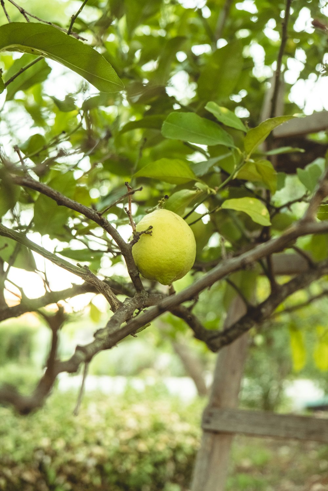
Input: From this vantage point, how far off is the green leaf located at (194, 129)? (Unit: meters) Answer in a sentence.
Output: Relative to the camera, the green leaf located at (194, 129) sits at a depth of 0.71 meters.
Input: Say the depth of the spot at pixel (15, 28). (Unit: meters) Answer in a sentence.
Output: The distance from the camera to the spot at pixel (15, 28) is 0.57 meters.
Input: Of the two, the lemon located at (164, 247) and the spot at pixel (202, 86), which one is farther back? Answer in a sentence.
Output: Of the lemon located at (164, 247) and the spot at pixel (202, 86), the camera is farther from the spot at pixel (202, 86).
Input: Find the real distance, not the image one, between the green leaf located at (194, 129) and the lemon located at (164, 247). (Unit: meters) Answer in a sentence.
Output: Between the green leaf located at (194, 129) and the lemon located at (164, 247), the distance is 0.16 meters.
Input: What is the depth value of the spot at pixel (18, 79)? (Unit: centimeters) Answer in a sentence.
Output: In this image, the depth of the spot at pixel (18, 79) is roughly 77 centimeters.
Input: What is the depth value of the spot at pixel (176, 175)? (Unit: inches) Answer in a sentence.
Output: The spot at pixel (176, 175) sits 28 inches from the camera.
